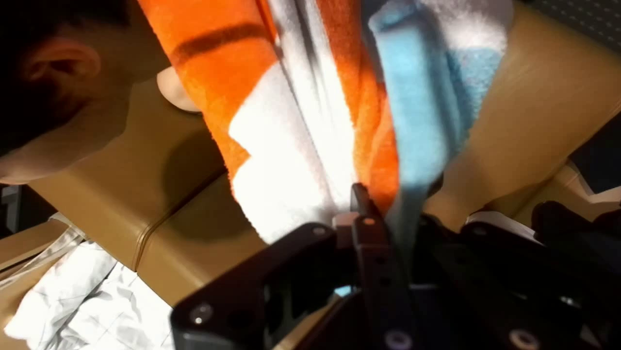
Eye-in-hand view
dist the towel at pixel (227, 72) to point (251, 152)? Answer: Approx. 3.7 cm
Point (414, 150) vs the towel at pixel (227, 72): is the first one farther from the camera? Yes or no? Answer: No
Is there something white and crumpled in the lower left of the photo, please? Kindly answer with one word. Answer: Yes
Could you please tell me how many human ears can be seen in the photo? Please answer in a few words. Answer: One ear
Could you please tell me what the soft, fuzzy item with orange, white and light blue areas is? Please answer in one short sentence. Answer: It is a towel.
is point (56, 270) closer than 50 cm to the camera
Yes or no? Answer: No
